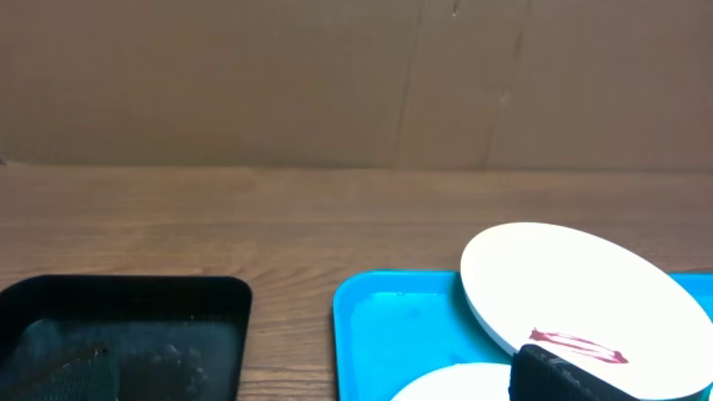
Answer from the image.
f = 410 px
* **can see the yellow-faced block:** NO
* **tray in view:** YES
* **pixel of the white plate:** (x=576, y=294)
